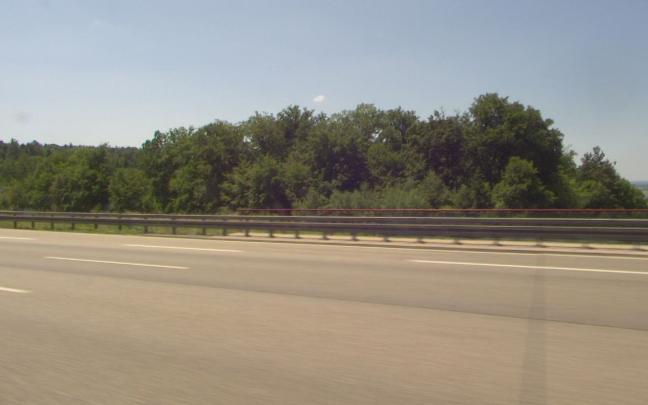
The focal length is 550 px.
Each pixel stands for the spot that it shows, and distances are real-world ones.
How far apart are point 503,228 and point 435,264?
408cm

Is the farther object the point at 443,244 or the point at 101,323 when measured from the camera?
the point at 443,244

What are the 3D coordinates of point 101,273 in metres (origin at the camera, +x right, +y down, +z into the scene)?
(-5.12, 1.58, 13.19)

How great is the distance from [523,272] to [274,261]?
651 centimetres

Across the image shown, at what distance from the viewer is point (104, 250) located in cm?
1965

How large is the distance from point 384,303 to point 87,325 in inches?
163

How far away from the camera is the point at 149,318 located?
25.6 feet

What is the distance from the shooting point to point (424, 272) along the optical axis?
1207cm

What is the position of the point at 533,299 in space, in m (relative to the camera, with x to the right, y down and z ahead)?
(3.29, 1.47, 8.44)

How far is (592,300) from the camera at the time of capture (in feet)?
27.3

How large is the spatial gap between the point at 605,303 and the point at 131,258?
13.1m

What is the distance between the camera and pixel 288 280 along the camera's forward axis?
1138cm

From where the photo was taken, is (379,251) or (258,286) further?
(379,251)

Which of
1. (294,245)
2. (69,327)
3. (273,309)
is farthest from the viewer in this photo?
(294,245)

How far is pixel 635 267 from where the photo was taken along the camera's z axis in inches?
483

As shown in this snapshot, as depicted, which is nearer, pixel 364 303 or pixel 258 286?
pixel 364 303

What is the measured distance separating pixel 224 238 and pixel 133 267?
9.00 metres

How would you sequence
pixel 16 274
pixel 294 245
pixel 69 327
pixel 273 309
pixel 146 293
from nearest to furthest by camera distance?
pixel 69 327
pixel 273 309
pixel 146 293
pixel 16 274
pixel 294 245

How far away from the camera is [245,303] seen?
344 inches

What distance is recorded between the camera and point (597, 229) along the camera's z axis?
16.2 meters

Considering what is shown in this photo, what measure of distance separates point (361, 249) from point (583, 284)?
9.13 m

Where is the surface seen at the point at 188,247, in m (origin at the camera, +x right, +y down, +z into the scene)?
(-4.88, 1.56, 20.49)

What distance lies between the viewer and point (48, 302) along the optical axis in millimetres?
9384
